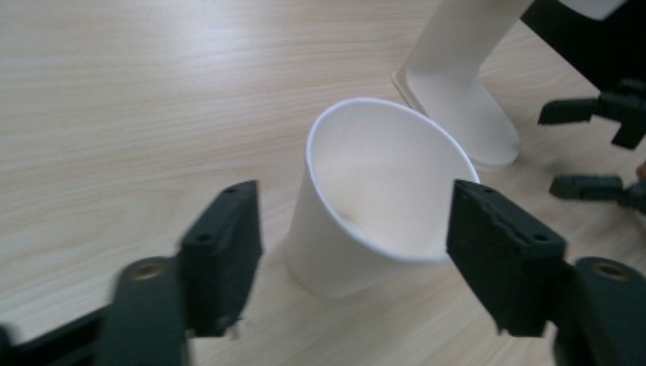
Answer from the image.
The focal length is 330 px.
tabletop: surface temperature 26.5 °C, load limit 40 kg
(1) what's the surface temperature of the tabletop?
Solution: 26.5 °C
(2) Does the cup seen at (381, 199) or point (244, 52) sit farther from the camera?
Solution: point (244, 52)
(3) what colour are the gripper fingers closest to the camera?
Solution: black
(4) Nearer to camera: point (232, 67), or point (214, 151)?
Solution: point (214, 151)
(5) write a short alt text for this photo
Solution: a robot gripper's open fingers on either side of a plain white cup on a light wood-look surface.
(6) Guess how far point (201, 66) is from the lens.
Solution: approximately 10 inches
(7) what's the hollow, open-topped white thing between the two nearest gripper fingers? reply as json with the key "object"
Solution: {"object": "cup"}
